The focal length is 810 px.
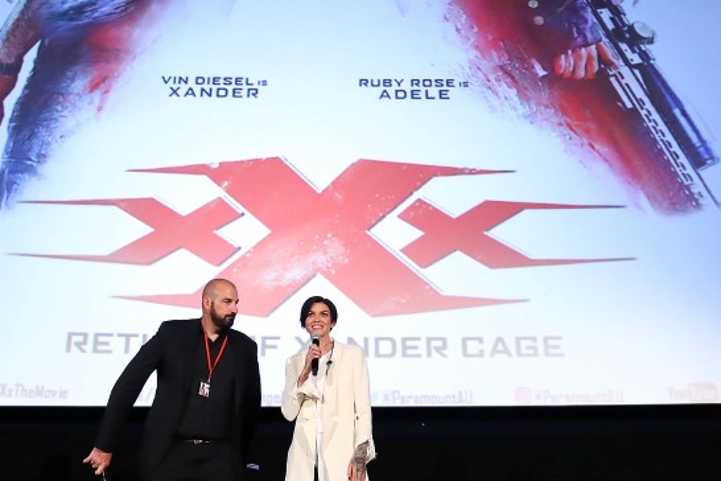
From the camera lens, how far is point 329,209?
3187mm

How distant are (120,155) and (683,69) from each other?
238 cm

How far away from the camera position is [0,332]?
9.72 feet

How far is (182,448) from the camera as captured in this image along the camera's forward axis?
7.40 ft

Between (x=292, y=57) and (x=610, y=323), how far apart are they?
1.69 metres

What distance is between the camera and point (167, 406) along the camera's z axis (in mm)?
2263

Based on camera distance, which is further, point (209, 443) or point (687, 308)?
point (687, 308)

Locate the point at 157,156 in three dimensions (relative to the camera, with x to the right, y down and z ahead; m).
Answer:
(-0.83, -0.34, 3.23)

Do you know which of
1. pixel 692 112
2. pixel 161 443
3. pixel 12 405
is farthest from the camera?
pixel 692 112

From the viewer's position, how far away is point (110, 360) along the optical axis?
2955 millimetres

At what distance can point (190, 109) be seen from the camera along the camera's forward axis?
3.32 m

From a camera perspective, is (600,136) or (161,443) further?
(600,136)

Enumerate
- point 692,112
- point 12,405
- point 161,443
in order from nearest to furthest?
1. point 161,443
2. point 12,405
3. point 692,112

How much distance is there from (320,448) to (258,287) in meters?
1.01

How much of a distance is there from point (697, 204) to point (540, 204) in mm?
616

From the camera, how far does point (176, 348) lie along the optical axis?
7.64 ft

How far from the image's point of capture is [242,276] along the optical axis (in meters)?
3.08

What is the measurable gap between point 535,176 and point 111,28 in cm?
189

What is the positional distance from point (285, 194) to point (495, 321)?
0.95 metres

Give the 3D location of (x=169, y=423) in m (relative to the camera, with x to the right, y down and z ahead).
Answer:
(-0.54, 0.51, 2.25)

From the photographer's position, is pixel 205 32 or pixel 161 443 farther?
pixel 205 32

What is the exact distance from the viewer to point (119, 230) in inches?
123

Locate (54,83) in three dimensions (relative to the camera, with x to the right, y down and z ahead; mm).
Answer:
(-1289, -659, 3309)
